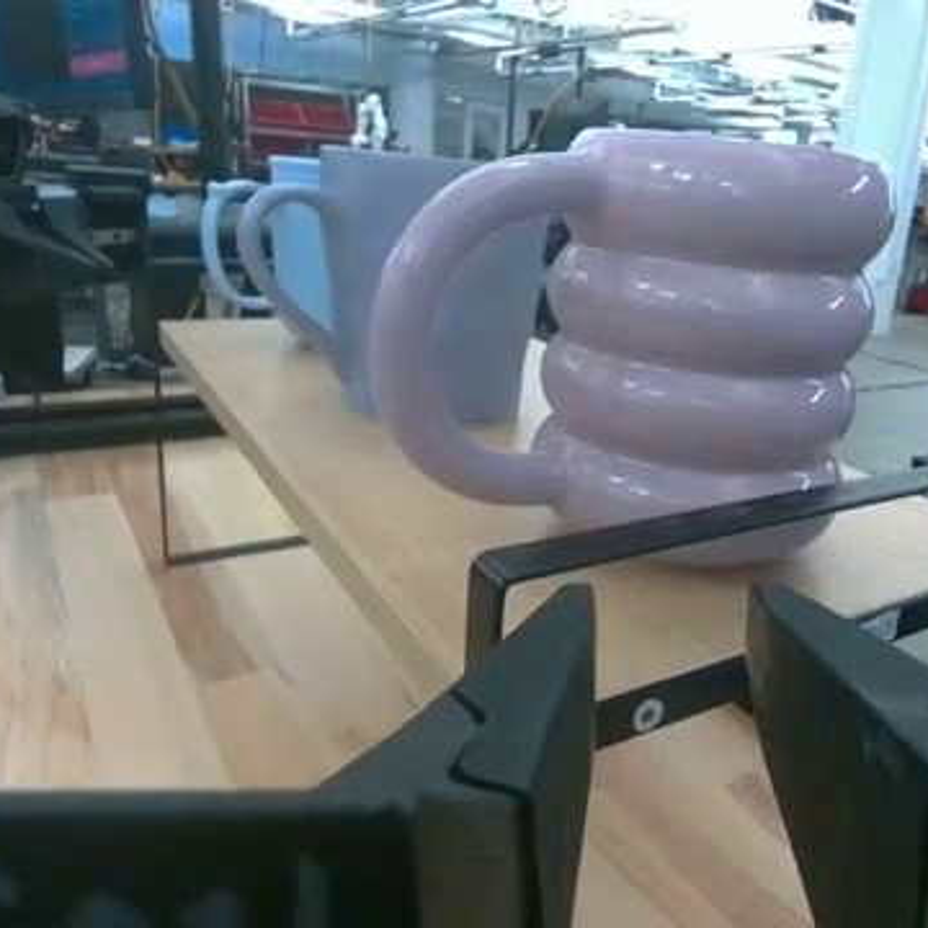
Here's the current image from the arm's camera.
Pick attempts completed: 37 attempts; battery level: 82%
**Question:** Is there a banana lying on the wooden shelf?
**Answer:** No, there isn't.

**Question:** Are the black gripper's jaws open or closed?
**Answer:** The gripper's jaws are open.

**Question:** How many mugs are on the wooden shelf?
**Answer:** Three mugs

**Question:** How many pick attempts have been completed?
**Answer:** 37 attempts

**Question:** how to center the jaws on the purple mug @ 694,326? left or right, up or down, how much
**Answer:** Right: 14 millimetres / up: 18 millimetres

